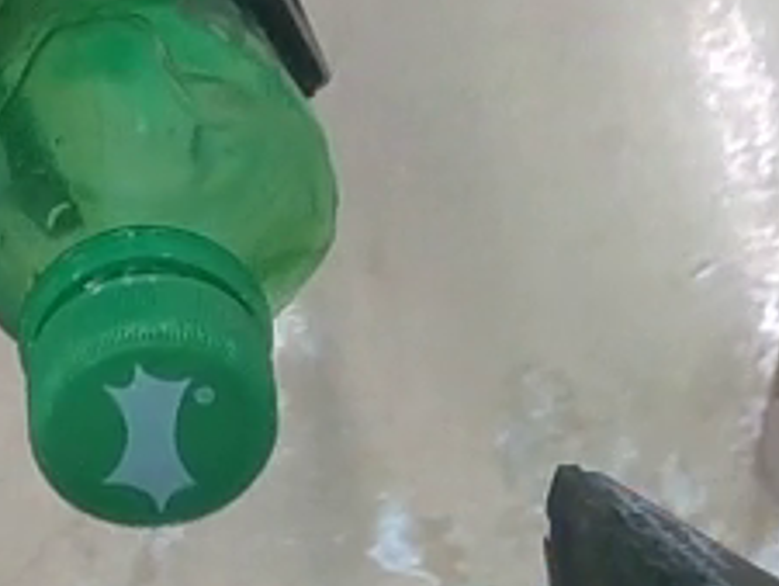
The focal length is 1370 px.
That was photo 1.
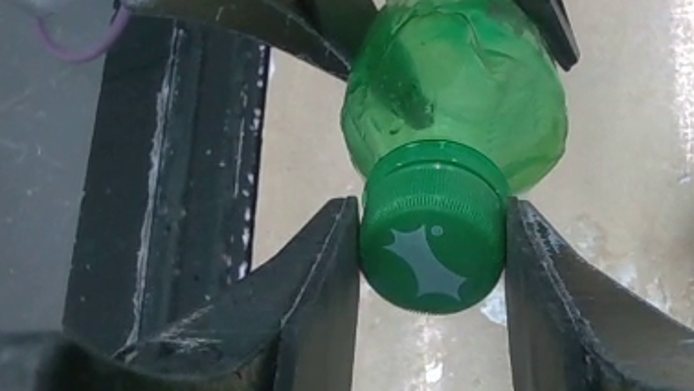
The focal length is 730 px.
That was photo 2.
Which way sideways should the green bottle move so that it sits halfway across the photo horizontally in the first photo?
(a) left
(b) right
b
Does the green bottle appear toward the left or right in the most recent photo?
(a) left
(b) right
b
